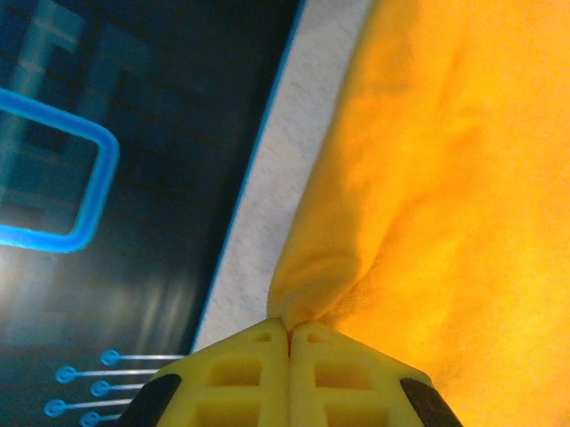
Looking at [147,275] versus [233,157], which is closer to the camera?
[147,275]

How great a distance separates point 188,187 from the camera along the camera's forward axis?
41.1cm

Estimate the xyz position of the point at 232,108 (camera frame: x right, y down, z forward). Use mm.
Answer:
(-66, -130, 429)

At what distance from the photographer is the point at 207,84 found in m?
0.404

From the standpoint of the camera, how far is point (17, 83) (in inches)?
11.82

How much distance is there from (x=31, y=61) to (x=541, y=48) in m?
0.386

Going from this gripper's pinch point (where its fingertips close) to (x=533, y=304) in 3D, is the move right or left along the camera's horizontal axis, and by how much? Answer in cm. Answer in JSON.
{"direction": "right", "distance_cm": 12.1}

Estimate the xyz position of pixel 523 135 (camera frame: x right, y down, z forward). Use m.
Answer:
(0.127, -0.041, 0.183)

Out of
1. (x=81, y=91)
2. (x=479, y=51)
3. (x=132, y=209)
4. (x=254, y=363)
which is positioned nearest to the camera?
(x=254, y=363)

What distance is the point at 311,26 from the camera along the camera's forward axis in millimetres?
405

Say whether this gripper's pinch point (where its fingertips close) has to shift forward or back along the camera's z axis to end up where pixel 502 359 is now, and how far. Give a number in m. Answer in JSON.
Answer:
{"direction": "forward", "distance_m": 0.075}

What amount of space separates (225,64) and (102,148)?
172 millimetres

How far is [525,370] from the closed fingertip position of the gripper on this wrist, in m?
0.142

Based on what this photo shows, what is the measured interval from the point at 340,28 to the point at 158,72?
0.200 m

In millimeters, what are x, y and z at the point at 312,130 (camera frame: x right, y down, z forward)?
(28, -86, 360)

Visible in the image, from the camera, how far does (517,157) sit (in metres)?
0.181

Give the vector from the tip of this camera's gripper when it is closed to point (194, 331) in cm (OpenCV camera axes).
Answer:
(-11.8, 11.9, 35.3)

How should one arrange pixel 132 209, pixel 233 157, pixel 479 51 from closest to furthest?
pixel 479 51
pixel 132 209
pixel 233 157

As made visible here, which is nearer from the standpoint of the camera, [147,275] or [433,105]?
[433,105]

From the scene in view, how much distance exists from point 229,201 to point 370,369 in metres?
0.392

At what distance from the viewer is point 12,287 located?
0.323 m

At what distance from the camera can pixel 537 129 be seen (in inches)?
7.20

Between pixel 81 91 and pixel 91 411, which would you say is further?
pixel 91 411

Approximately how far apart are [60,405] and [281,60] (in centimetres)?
47.7

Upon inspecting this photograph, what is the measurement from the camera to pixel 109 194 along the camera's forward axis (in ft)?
1.179

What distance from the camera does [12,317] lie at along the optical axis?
326mm

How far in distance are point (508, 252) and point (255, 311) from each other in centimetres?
24.6
